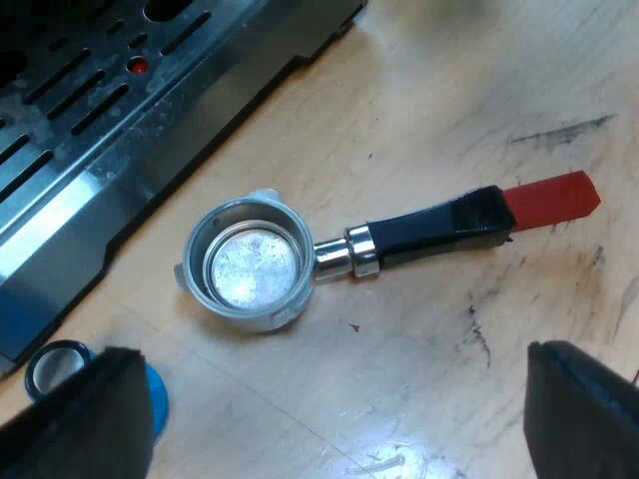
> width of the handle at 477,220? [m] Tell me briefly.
In reality, the handle at 477,220 is 0.023m wide.
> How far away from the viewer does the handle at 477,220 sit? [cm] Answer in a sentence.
From where the picture was taken, the handle at 477,220 is about 29.6cm away.
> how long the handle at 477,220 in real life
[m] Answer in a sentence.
The estimate for the length of the handle at 477,220 is 0.068m.
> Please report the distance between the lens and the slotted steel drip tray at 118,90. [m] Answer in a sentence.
The slotted steel drip tray at 118,90 is at a depth of 0.293m.
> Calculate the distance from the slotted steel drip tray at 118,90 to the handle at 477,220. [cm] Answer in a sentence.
The segment joining the slotted steel drip tray at 118,90 and the handle at 477,220 has a length of 18.5cm.
